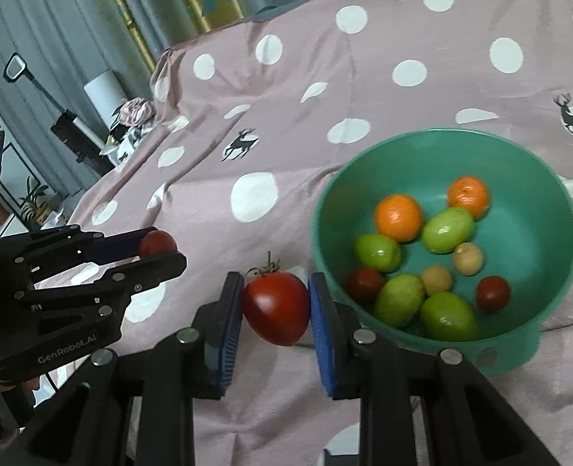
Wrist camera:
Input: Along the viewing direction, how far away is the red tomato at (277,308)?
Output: 4.2 inches.
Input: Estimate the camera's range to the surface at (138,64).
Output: 43.0 inches.
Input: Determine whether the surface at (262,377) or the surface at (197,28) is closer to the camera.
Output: The surface at (262,377).
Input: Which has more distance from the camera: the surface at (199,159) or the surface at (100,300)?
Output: The surface at (199,159).
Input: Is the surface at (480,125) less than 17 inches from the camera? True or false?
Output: True.
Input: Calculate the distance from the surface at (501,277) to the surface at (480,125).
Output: 8.7 inches.
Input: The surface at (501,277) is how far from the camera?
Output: 7.0 inches.
